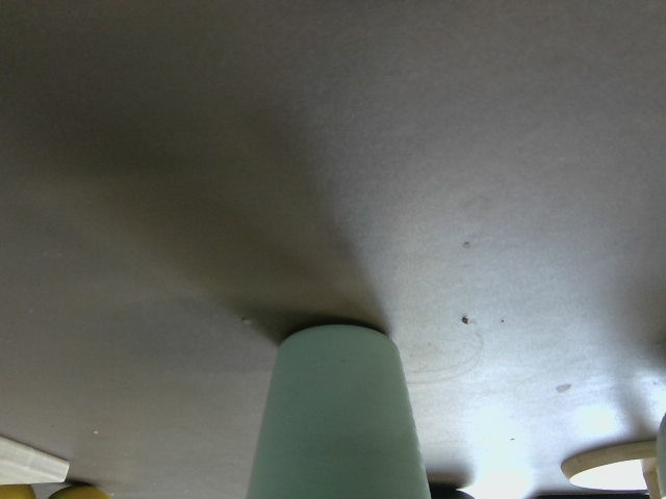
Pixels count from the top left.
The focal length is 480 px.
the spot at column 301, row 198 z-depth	14.5 centimeters.
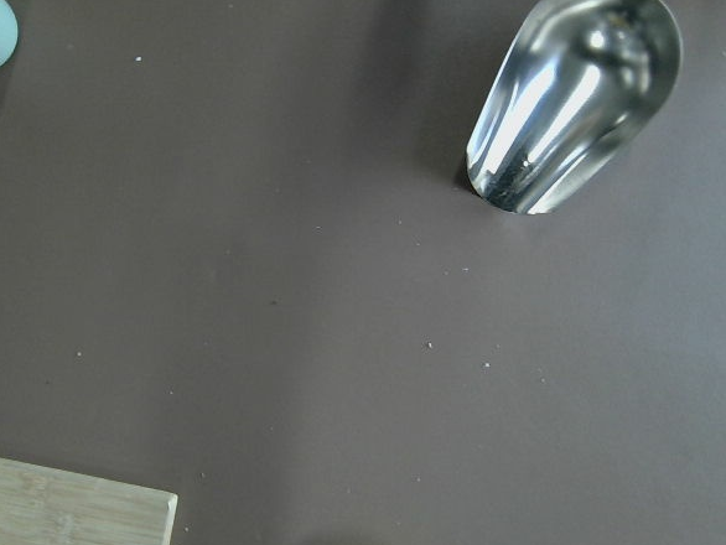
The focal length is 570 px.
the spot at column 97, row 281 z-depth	37.4 centimeters.
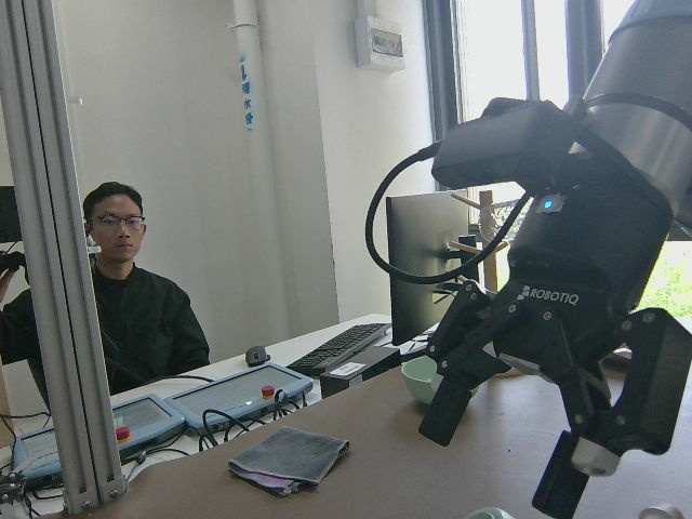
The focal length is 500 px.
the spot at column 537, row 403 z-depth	79.2 centimeters.
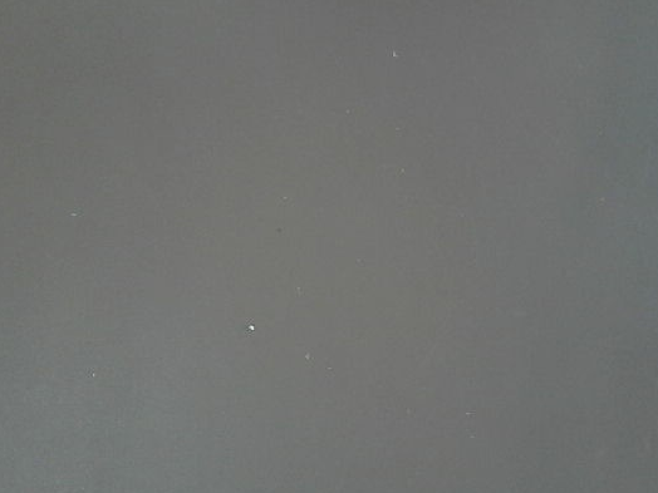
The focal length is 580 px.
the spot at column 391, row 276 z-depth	34.3 centimeters.
